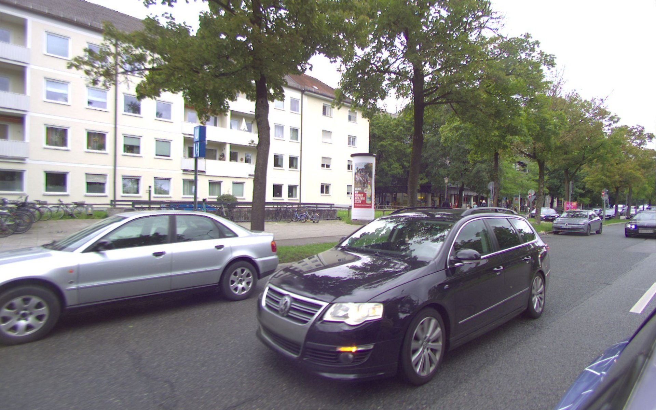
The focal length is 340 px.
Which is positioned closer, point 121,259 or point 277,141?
point 121,259

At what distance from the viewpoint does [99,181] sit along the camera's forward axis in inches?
953

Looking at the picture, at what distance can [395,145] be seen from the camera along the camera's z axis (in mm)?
45410

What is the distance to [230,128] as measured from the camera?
3057cm

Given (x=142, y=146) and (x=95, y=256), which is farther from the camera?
(x=142, y=146)

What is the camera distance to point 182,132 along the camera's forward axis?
2785 centimetres

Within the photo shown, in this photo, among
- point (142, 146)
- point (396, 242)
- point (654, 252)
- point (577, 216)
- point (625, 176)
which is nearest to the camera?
point (396, 242)

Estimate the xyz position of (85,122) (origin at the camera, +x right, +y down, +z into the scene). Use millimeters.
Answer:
(-16521, -5242, 23494)

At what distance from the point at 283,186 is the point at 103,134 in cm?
1591

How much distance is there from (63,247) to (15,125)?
82.4ft

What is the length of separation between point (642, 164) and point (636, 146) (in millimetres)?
2121

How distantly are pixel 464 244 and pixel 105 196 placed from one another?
87.3 ft

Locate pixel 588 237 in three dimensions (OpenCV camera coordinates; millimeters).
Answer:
(13551, 1777, 17374)

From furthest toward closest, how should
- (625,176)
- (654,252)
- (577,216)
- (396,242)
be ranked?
(625,176)
(577,216)
(654,252)
(396,242)

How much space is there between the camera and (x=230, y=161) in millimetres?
30583

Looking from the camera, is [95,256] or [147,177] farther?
[147,177]

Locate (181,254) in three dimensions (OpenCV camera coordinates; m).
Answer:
(-2.02, 0.73, 4.83)

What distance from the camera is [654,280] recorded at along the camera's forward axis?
6915 millimetres

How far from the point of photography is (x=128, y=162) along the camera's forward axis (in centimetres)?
2530

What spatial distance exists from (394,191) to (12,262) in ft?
163

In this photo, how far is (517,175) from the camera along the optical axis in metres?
56.1

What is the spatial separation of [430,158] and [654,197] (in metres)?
41.8

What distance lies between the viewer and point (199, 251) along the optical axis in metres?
5.02
